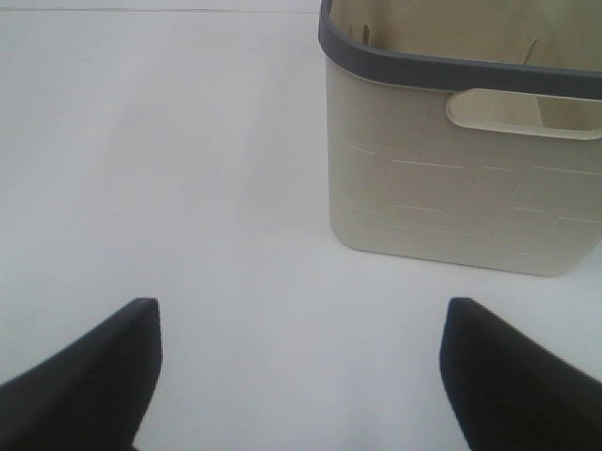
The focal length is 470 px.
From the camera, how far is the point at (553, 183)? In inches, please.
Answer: Roughly 12 inches
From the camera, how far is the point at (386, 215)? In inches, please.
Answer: Roughly 14 inches
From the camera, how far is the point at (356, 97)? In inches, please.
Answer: Roughly 11 inches
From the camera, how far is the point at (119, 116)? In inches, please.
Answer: Roughly 21 inches
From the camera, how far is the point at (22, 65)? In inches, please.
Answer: Roughly 24 inches
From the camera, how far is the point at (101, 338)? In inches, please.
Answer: Roughly 4 inches
